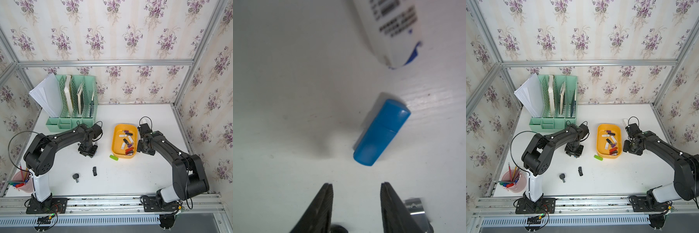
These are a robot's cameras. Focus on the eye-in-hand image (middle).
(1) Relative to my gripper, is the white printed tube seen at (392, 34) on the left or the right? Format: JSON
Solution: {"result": "right"}
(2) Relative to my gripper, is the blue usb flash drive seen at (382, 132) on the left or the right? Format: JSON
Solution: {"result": "right"}
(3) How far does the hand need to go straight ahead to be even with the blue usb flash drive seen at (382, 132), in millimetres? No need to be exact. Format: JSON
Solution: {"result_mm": 10}
